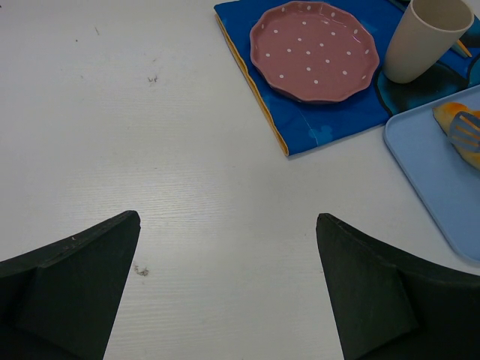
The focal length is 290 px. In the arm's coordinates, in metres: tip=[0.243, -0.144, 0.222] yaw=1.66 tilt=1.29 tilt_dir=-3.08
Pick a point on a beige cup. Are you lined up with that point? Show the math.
Beige cup: at (430, 40)
Going straight down, the gripper lands at: (216, 268)
Offset right in the image ~ 0.256 m
Offset up in the image ~ 0.266 m
Image right, in the arm's axes = (cos(yaw), sin(yaw)) = (cos(1.66), sin(1.66)) = (-0.089, 0.996)
Image up, in the arm's axes = (-sin(yaw), cos(yaw)) = (-0.996, -0.089)
Move = offset right * image right + offset up * image up = 0.256 * (-0.089, 0.996) + 0.266 * (-0.996, -0.089) = (-0.288, 0.231) m
Goal = tip + move = (0.243, -0.144) + (-0.288, 0.231) = (-0.045, 0.087) m
Distance to move = sqrt((-0.288)**2 + 0.231**2) = 0.369 m
Lined up (within 0.02 m)? 0.369 >= 0.02, so no
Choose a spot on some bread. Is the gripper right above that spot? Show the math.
Bread: at (444, 114)
Going straight down, the gripper lands at: (216, 268)
Offset right in the image ~ 0.313 m
Offset up in the image ~ 0.211 m
Image right, in the arm's axes = (cos(yaw), sin(yaw)) = (cos(1.66), sin(1.66)) = (-0.089, 0.996)
Image up, in the arm's axes = (-sin(yaw), cos(yaw)) = (-0.996, -0.089)
Move = offset right * image right + offset up * image up = 0.313 * (-0.089, 0.996) + 0.211 * (-0.996, -0.089) = (-0.238, 0.293) m
Goal = tip + move = (0.243, -0.144) + (-0.238, 0.293) = (0.005, 0.149) m
Distance to move = sqrt((-0.238)**2 + 0.293**2) = 0.377 m
Lined up (within 0.02 m)? 0.377 >= 0.02, so no
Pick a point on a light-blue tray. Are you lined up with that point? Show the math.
Light-blue tray: at (445, 183)
Going straight down, the gripper lands at: (216, 268)
Offset right in the image ~ 0.304 m
Offset up in the image ~ 0.113 m
Image right, in the arm's axes = (cos(yaw), sin(yaw)) = (cos(1.66), sin(1.66)) = (-0.089, 0.996)
Image up, in the arm's axes = (-sin(yaw), cos(yaw)) = (-0.996, -0.089)
Move = offset right * image right + offset up * image up = 0.304 * (-0.089, 0.996) + 0.113 * (-0.996, -0.089) = (-0.140, 0.293) m
Goal = tip + move = (0.243, -0.144) + (-0.140, 0.293) = (0.103, 0.149) m
Distance to move = sqrt((-0.140)**2 + 0.293**2) = 0.325 m
Lined up (within 0.02 m)? 0.325 >= 0.02, so no
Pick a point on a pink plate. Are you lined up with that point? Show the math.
Pink plate: at (313, 52)
Going straight down, the gripper lands at: (216, 268)
Offset right in the image ~ 0.137 m
Offset up in the image ~ 0.318 m
Image right, in the arm's axes = (cos(yaw), sin(yaw)) = (cos(1.66), sin(1.66)) = (-0.089, 0.996)
Image up, in the arm's axes = (-sin(yaw), cos(yaw)) = (-0.996, -0.089)
Move = offset right * image right + offset up * image up = 0.137 * (-0.089, 0.996) + 0.318 * (-0.996, -0.089) = (-0.329, 0.108) m
Goal = tip + move = (0.243, -0.144) + (-0.329, 0.108) = (-0.086, -0.036) m
Distance to move = sqrt((-0.329)**2 + 0.108**2) = 0.346 m
Lined up (within 0.02 m)? 0.346 >= 0.02, so no
